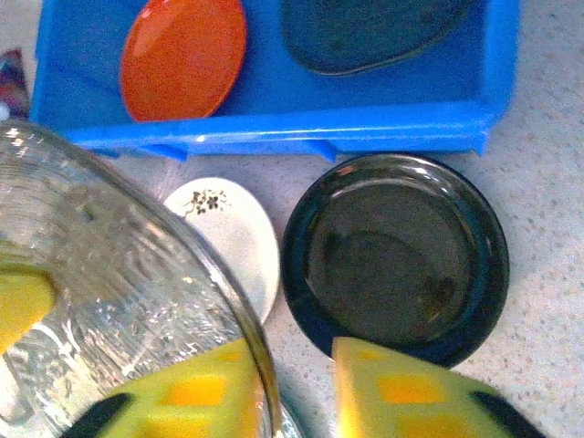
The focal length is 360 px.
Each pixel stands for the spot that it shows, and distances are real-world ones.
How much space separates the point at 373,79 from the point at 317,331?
0.19 m

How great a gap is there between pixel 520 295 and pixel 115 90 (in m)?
0.40

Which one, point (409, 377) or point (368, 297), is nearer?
point (409, 377)

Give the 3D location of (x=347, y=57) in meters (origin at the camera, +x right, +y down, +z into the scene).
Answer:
(0.041, -0.127, 0.273)

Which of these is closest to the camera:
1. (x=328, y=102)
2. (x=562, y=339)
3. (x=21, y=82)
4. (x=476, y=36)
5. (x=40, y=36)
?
(x=562, y=339)

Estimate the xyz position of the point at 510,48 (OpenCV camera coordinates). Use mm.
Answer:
(88, -71, 143)

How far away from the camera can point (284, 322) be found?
286mm

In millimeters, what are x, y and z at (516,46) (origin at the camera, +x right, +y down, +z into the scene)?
(90, -71, 143)

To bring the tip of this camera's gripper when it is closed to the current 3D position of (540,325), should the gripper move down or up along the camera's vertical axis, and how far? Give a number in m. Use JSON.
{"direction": "down", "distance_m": 0.026}

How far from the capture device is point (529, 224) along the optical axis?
21.7 cm

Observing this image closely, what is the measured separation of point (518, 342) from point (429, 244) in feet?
0.26

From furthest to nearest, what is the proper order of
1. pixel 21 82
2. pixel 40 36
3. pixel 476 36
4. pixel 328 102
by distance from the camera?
pixel 21 82, pixel 40 36, pixel 328 102, pixel 476 36

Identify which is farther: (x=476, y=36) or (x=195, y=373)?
(x=476, y=36)

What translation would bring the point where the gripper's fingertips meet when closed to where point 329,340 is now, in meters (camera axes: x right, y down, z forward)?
(0.024, 0.049, 0.158)

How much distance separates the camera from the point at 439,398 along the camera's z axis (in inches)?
2.54

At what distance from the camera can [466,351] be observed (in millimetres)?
209

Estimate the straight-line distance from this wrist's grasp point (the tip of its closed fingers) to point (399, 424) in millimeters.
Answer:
41

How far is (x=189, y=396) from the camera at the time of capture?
0.07 metres

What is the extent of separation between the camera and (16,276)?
5.84 inches

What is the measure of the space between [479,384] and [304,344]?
8.75 inches

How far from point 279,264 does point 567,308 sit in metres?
0.18

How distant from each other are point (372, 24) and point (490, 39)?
0.464ft

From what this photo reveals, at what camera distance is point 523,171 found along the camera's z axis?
22.1cm

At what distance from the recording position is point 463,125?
0.15 m

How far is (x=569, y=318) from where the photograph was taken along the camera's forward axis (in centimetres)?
20.4

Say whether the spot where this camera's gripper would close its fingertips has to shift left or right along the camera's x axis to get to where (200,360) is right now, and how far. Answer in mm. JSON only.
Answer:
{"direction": "left", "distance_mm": 21}

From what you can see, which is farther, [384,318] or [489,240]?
[384,318]
